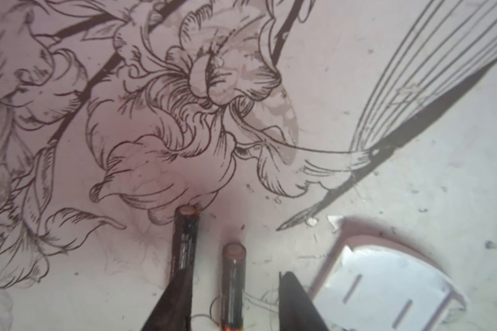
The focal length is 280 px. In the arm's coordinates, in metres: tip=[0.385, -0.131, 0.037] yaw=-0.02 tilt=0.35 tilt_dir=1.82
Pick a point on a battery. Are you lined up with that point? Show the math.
Battery: at (234, 252)
Where the gripper would land: (235, 255)
Error right in the image ≈ 0.000 m
Error up in the image ≈ 0.000 m
Image right, in the arm's axes = (cos(yaw), sin(yaw)) = (cos(-0.02), sin(-0.02)) = (1.000, -0.020)
Image up, in the arm's axes = (-sin(yaw), cos(yaw)) = (0.020, 1.000)
Move = error right · image right + error up · image up = 0.000 · (1.000, -0.020) + 0.000 · (0.020, 1.000) = (0.000, 0.000) m
Target = tip + move = (0.385, -0.131) + (0.000, 0.000) = (0.385, -0.131) m
Distance to move = √(0.000² + 0.000²) = 0.000 m
Lined up (within 0.02 m)? 0.000 < 0.02, so yes
